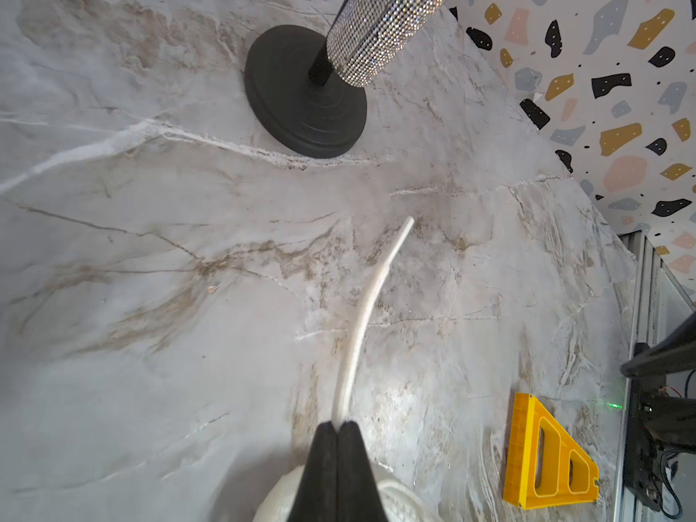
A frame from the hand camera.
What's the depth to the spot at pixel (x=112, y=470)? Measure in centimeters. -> 14.7 cm
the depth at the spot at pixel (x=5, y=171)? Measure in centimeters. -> 15.4 cm
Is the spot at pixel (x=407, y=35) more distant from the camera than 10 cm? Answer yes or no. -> Yes
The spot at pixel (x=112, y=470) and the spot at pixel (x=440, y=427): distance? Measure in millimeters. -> 232 mm
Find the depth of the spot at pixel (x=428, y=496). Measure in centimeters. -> 23.3 cm
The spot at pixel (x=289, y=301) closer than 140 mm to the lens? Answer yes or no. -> No
